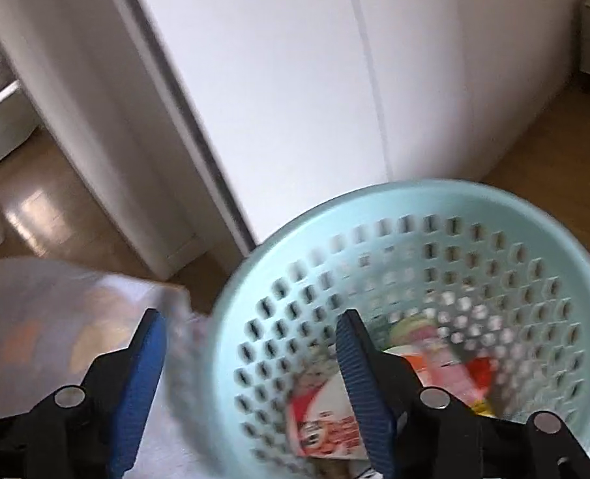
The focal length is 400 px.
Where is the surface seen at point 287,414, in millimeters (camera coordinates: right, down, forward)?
(-4, 147, 316)

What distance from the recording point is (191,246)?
1.361 metres

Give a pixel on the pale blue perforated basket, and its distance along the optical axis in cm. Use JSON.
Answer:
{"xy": [255, 322], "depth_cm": 29.4}

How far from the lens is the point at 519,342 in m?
0.304

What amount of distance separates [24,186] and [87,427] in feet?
9.991

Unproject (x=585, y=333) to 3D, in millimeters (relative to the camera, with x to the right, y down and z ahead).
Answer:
(188, 62, 203)

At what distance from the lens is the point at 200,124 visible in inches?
20.78

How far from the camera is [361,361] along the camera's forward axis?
0.327 ft

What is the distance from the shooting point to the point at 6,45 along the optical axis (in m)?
0.701

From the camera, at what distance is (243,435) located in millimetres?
222

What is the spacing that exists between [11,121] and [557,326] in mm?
3976

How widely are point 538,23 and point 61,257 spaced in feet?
7.380

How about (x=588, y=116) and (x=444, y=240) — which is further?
(x=588, y=116)

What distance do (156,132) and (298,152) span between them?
301 millimetres

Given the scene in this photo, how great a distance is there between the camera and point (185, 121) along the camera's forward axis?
1.790 feet

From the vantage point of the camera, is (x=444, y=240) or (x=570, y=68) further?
(x=570, y=68)

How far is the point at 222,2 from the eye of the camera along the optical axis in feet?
1.507

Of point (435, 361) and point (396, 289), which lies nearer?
point (435, 361)
